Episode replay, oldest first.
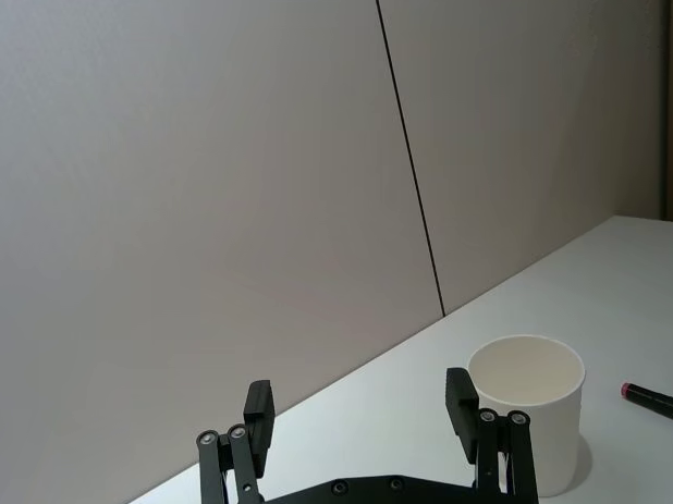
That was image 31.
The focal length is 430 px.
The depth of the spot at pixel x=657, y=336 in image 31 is 48 cm.
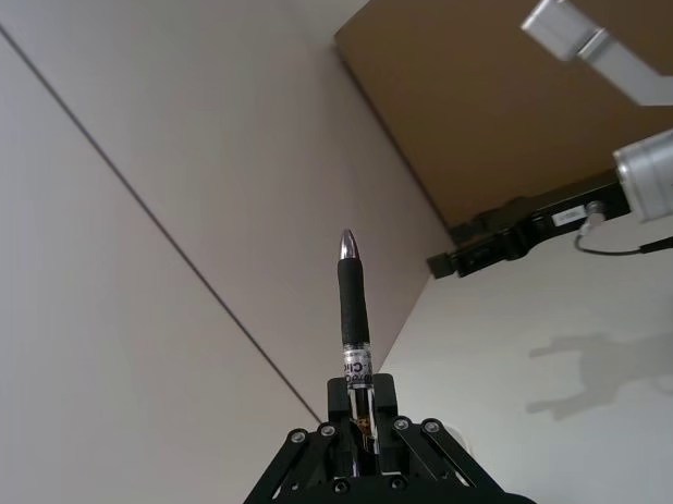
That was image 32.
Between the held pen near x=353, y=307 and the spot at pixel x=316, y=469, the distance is 6 cm.
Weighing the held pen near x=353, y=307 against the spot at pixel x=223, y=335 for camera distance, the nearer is the held pen near x=353, y=307.
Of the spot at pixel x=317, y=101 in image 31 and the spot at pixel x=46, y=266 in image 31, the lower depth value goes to the spot at pixel x=46, y=266 in image 31.
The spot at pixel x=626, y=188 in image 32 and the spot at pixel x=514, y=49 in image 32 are 50 cm apart.
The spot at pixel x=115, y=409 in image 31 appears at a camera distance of 44 cm.
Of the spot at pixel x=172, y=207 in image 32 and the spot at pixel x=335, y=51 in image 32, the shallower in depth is the spot at pixel x=172, y=207 in image 32.
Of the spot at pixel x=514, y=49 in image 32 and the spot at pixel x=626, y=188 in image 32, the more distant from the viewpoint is the spot at pixel x=514, y=49 in image 32.
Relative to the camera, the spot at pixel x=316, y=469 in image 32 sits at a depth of 14 cm.
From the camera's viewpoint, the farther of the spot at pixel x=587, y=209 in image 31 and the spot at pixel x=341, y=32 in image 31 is the spot at pixel x=587, y=209 in image 31.
